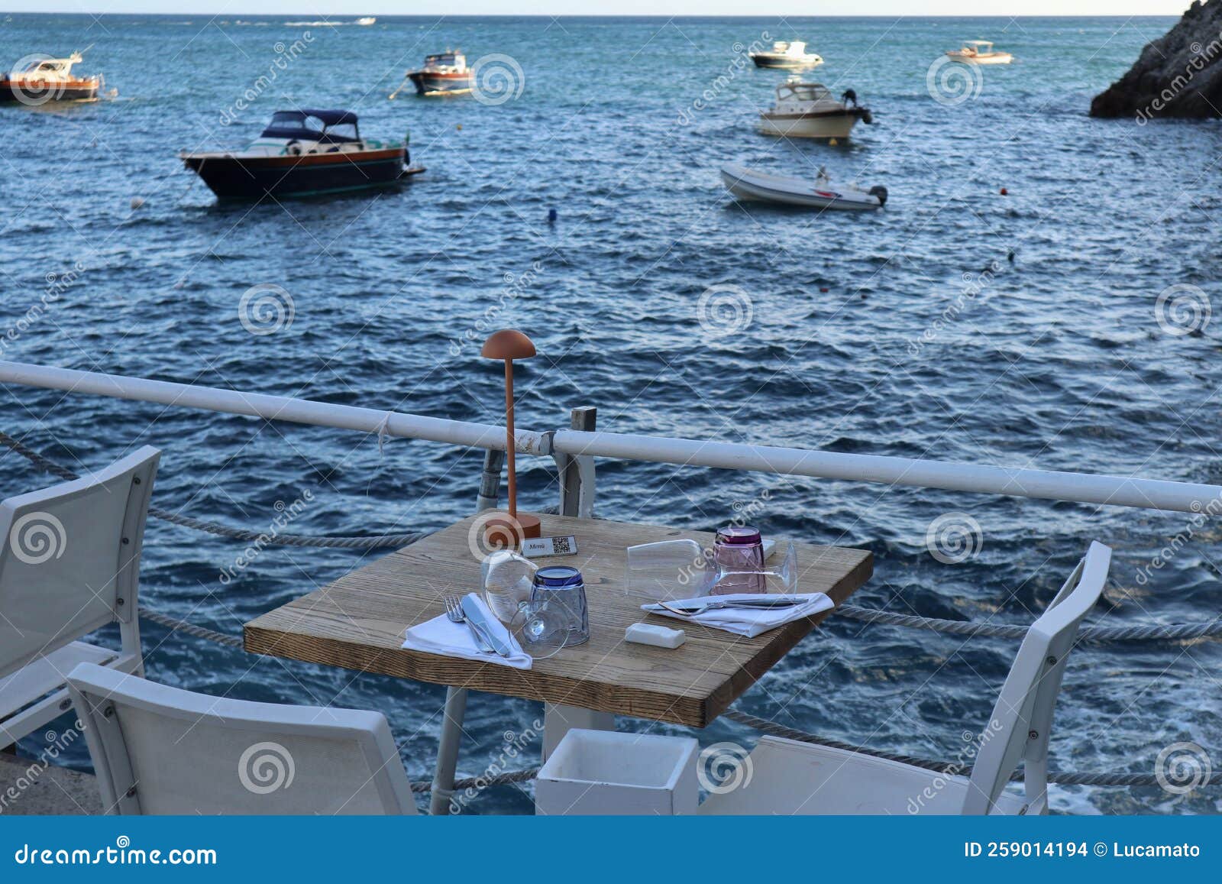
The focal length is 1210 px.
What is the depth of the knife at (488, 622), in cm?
216.0
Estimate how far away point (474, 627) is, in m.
2.225
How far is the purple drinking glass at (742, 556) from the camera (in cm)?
240.8
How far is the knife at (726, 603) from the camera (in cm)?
225.4
